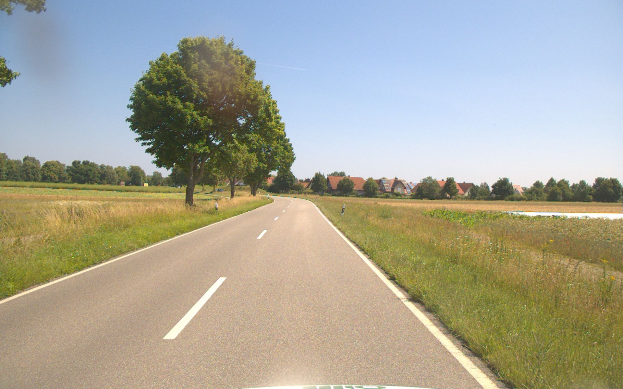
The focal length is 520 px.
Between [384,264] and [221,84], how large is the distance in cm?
2643

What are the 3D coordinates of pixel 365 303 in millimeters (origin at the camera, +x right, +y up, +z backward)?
(685, -1498, -7330)

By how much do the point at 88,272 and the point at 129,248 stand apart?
12.1 feet

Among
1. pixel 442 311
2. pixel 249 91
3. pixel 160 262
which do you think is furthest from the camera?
pixel 249 91

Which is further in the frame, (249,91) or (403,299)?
(249,91)

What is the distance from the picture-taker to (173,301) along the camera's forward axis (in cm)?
735

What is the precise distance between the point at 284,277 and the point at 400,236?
8308 millimetres

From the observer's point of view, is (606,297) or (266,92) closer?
(606,297)

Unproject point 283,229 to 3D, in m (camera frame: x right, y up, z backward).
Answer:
(-1.39, -1.52, -21.89)

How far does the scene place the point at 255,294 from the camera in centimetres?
798

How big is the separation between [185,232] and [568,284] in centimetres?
1505

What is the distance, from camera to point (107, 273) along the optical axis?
32.7 feet

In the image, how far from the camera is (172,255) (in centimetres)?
1281

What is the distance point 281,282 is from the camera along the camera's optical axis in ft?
29.9

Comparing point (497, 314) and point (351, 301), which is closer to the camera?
point (497, 314)

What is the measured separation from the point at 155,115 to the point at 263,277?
81.1 feet

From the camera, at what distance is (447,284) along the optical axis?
8.32 meters

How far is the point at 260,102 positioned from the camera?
33843 mm

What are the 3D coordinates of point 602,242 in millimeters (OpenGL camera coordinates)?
(8351, -1433, -15300)

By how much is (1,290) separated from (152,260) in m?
4.24

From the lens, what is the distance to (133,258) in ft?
40.1

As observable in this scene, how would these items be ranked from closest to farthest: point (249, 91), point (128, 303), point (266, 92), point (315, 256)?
point (128, 303)
point (315, 256)
point (249, 91)
point (266, 92)

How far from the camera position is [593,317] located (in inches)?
251
